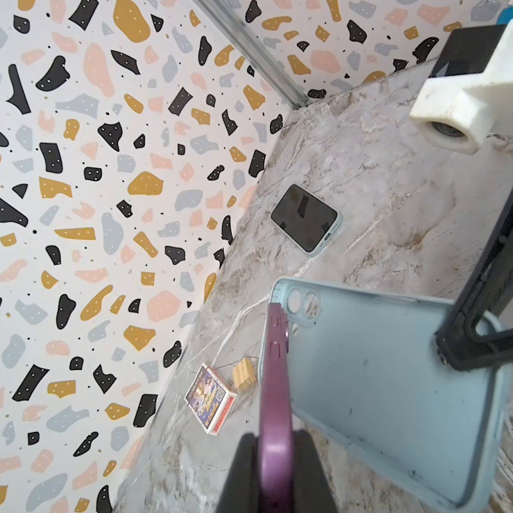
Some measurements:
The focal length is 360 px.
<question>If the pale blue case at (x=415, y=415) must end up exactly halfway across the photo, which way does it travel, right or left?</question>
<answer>left</answer>
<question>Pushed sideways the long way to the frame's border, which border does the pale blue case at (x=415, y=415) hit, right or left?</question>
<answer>left</answer>
